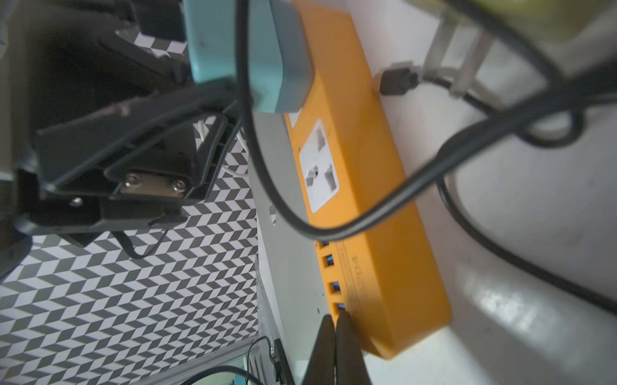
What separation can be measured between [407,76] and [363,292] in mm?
78

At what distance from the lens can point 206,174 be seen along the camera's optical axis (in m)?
0.123

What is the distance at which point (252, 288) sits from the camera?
62.9cm

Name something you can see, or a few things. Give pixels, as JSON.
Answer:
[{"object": "orange power strip", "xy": [398, 263]}]

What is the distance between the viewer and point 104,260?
421 millimetres

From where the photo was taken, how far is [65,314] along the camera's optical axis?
43.7cm

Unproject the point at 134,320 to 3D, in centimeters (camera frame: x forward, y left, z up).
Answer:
(51.3, 43.1, -27.3)

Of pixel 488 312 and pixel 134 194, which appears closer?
pixel 488 312

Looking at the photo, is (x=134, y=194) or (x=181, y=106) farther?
(x=134, y=194)

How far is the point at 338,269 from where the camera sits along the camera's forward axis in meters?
0.098

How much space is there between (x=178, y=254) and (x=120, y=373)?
1.305 ft

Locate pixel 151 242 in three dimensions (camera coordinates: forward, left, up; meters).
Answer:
(0.439, 0.333, -0.085)

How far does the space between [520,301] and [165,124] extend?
140 millimetres

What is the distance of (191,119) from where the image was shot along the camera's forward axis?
92 mm

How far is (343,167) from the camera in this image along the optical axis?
85 mm

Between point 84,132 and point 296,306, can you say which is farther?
point 296,306

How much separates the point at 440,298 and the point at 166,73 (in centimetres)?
17.8

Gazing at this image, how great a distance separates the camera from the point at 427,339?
0.092 meters
